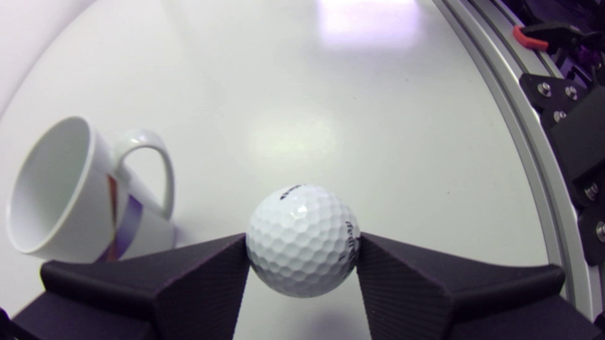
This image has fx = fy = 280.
I'm trying to tell which is farther from the camera, the surface at x=315, y=194 or the surface at x=434, y=115.
surface at x=434, y=115
Determine whether the white golf ball at x=302, y=241 or the surface at x=293, y=160 is closer to the camera.
white golf ball at x=302, y=241
Find the real distance, not the image one, between the surface at x=429, y=237 and the white cup at x=78, y=192. Measure in inches. Just the number.
7.6
Estimate the distance between the camera and the surface at x=429, y=237. Measure in inches. Just the number.
6.5
need distance the surface at x=419, y=96 to the white golf ball at x=302, y=241
Measure in inches. Just the number.
6.8
Which has the lower depth value, the white cup at x=78, y=192 or the surface at x=124, y=228?
white cup at x=78, y=192
Out of the surface at x=84, y=306 and the surface at x=419, y=96, which is closer in?
surface at x=84, y=306
Please estimate how far the surface at x=315, y=194 lies from the surface at x=84, y=306. Measure in inches. Just the number.
4.0
